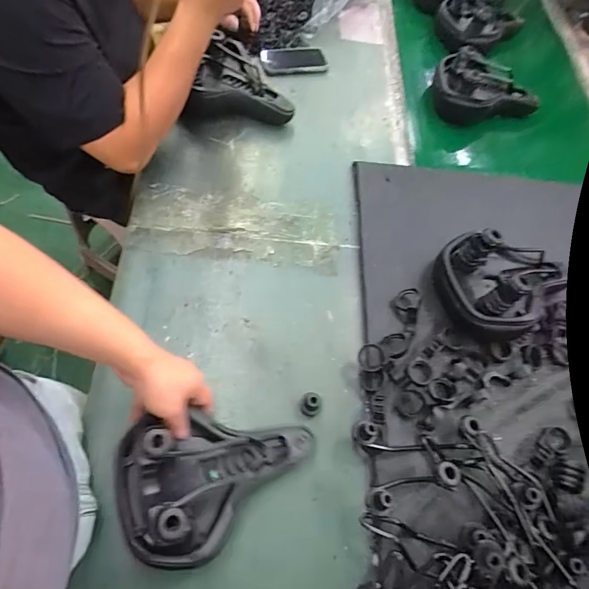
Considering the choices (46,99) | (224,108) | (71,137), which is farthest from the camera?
(224,108)

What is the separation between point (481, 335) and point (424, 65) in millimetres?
836

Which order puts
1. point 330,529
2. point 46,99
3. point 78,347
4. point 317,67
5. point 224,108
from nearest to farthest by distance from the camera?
point 78,347 < point 330,529 < point 46,99 < point 224,108 < point 317,67

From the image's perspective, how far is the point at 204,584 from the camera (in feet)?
1.796

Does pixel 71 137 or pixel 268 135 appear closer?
pixel 71 137

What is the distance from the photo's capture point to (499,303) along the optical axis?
0.650 m

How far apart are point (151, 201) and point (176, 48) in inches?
10.61

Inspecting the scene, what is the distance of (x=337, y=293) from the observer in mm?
747

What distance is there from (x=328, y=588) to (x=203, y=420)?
0.871 ft

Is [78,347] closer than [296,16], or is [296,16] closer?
[78,347]

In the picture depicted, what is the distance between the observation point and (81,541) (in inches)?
19.34

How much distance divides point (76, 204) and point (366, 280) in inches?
27.80

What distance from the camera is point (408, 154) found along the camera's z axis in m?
0.930

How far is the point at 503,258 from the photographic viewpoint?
2.343 ft

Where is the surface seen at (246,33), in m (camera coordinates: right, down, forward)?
(-0.108, -0.589, 0.970)

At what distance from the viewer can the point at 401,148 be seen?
36.52 inches

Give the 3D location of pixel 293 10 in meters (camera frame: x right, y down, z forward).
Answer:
(-0.002, -0.722, 1.094)

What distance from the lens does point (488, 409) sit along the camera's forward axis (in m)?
0.664

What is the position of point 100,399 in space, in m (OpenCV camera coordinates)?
(-0.273, 0.147, 0.605)

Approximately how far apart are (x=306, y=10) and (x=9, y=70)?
2.535 ft

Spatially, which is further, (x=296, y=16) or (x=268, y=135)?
(x=296, y=16)

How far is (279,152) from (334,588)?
2.443ft

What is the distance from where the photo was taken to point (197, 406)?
22.40 inches
